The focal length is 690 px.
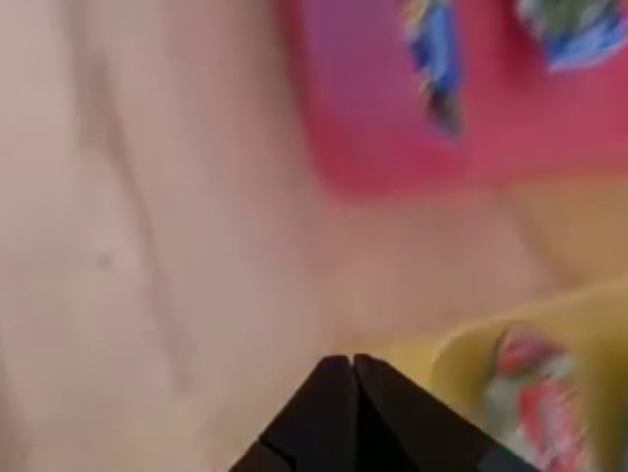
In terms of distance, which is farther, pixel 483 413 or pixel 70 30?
pixel 483 413

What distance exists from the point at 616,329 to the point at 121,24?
0.226 m

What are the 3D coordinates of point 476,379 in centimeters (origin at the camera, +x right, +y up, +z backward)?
(5.8, -5.2, -25.0)

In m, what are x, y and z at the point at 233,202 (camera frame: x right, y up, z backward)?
(-0.026, 0.010, -0.218)

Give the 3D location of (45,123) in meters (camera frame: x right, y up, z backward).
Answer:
(-0.077, 0.032, -0.195)

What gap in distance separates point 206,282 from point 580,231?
16.6cm

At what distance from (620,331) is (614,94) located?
0.103m

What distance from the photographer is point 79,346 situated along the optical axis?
0.614ft

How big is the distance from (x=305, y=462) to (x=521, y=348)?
0.195m

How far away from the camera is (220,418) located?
0.662 feet

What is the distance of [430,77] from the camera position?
259mm

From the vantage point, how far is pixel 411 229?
25.0 centimetres

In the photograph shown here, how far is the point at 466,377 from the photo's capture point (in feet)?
0.813

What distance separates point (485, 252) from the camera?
0.264 m

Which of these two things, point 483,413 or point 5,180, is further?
point 483,413

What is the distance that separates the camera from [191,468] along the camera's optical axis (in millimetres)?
195

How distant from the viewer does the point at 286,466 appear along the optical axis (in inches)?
2.69

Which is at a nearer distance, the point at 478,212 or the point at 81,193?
the point at 81,193

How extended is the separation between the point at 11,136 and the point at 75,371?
0.221 feet

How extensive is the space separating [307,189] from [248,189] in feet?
0.071

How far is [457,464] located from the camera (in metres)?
0.070
